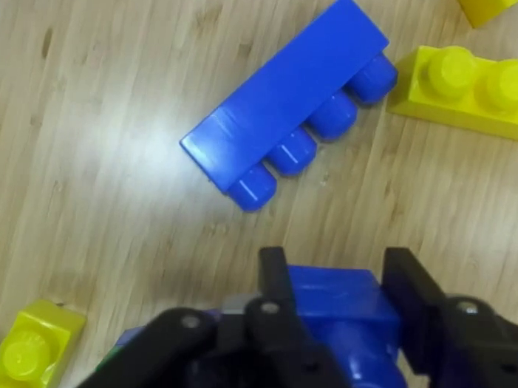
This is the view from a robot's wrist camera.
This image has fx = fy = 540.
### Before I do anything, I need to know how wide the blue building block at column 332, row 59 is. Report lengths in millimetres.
roughly 56 mm

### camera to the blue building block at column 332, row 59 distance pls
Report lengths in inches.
roughly 11.9 in

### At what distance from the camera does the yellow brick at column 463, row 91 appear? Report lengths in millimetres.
roughly 284 mm

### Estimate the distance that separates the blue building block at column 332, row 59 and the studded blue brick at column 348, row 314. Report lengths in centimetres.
roughly 19.2 cm

